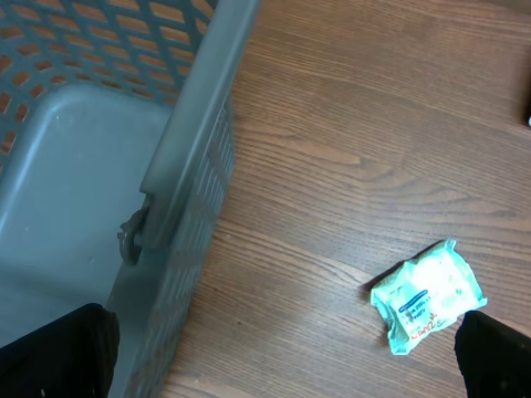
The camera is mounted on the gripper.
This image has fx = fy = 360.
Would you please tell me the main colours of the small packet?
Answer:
Pale mint green and white
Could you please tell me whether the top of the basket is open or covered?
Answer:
The top of the basket is open.
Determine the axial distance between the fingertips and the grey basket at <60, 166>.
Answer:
29.6 cm
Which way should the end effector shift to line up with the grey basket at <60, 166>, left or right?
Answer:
Left
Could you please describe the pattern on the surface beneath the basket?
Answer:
It has a brown wood-grain pattern with darker streaks.
